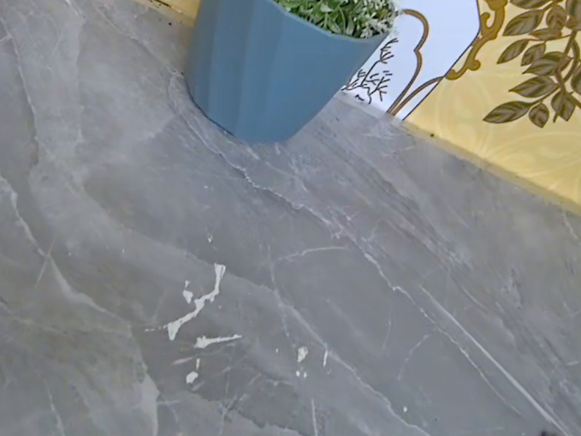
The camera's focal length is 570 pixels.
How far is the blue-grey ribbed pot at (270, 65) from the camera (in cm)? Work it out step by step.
Real size ≈ 10.8 cm
Opposite edges: (198, 18), (330, 99)
Size in the image = √((330 − 198)² + (99 − 18)²) = 155 px
Depth = focal length × real size ÷ size in the image = 570 × 10.8 ÷ 155 = 39.7 cm
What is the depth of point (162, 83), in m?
0.46
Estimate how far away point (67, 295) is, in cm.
31.6
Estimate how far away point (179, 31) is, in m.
0.51
